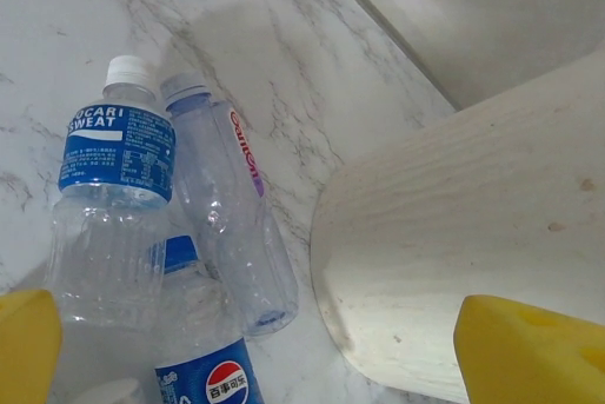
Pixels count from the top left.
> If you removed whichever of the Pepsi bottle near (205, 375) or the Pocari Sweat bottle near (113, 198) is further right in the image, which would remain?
the Pocari Sweat bottle
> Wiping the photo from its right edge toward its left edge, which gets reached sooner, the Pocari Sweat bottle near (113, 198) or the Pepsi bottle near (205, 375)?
the Pepsi bottle
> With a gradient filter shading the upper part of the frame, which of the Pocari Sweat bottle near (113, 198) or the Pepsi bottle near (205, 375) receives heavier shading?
the Pocari Sweat bottle
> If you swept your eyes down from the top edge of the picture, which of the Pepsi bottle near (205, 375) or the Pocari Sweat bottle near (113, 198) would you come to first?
the Pocari Sweat bottle
